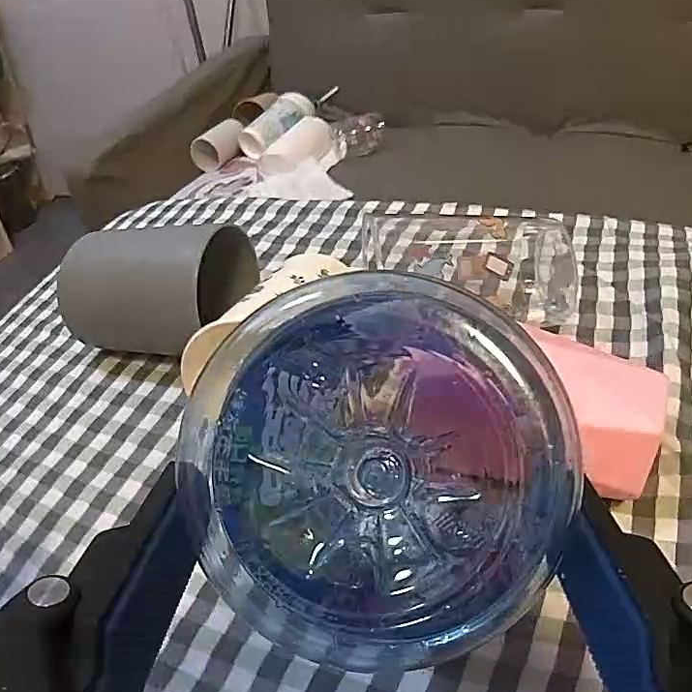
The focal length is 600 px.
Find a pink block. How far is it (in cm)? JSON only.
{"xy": [616, 395], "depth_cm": 19.1}
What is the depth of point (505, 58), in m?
0.989
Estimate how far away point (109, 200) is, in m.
0.882
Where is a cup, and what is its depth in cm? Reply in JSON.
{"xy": [133, 290], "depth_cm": 28.1}
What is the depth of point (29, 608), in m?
0.064
